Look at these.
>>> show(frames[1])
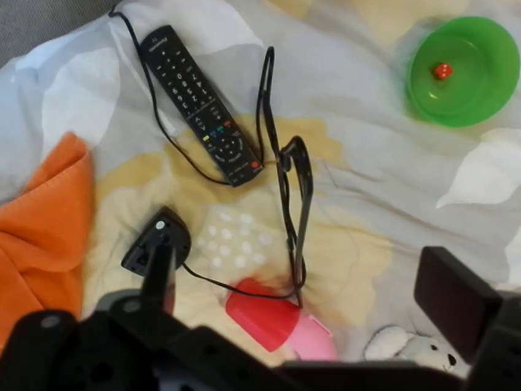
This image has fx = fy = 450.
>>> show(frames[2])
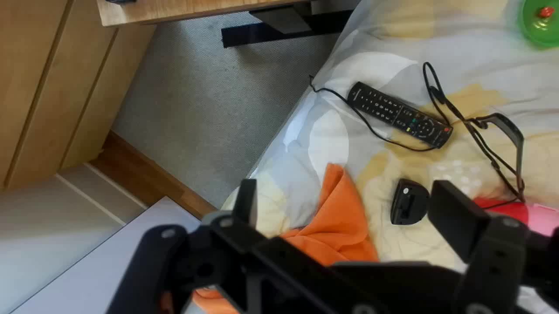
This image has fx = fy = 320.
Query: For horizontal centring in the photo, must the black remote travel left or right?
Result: left
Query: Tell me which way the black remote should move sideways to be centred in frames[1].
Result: right
